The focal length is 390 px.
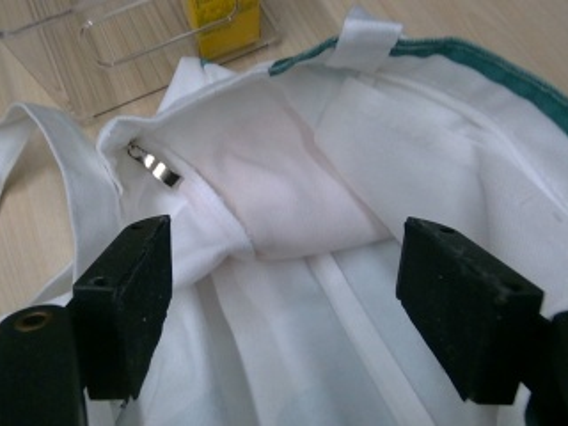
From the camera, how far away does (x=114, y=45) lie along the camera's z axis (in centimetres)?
25.6

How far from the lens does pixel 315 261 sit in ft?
0.689

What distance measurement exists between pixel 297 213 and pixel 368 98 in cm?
6.6

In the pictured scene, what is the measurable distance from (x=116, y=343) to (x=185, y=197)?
0.145m

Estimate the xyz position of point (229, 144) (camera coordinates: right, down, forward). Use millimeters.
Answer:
(-30, -38, 212)

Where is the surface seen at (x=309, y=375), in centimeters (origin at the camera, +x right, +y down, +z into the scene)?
(1.2, 8.1, 19.5)

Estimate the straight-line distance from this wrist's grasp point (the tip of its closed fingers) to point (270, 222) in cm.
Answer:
6.9

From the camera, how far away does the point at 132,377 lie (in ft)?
0.218

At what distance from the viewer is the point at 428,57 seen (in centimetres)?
17.7

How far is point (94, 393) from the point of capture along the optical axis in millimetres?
64

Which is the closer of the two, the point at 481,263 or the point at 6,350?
the point at 6,350

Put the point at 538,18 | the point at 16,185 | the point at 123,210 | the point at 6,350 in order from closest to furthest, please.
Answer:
the point at 6,350, the point at 123,210, the point at 16,185, the point at 538,18

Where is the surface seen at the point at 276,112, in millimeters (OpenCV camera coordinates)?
(-5, -58, 223)

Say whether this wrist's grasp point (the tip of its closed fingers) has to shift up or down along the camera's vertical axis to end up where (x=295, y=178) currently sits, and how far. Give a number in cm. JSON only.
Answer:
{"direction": "up", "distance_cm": 2.5}

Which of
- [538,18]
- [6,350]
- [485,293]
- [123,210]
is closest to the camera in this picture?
[6,350]

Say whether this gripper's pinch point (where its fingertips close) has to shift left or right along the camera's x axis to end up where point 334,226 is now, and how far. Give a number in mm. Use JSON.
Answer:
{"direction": "right", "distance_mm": 27}

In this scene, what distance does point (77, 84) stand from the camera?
24.4 centimetres

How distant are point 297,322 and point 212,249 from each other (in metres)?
0.065

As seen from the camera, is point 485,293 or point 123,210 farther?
point 123,210

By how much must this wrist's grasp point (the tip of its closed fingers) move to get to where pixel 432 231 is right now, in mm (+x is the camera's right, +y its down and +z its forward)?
(35, -2, -22)

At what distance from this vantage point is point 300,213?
0.191 metres

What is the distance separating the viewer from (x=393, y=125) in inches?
7.62

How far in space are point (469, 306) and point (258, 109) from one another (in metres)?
0.170

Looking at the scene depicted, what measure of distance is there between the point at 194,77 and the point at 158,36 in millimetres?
77

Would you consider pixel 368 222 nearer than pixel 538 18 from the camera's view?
Yes

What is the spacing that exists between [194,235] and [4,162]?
13.1 centimetres

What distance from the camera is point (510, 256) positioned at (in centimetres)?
16.4
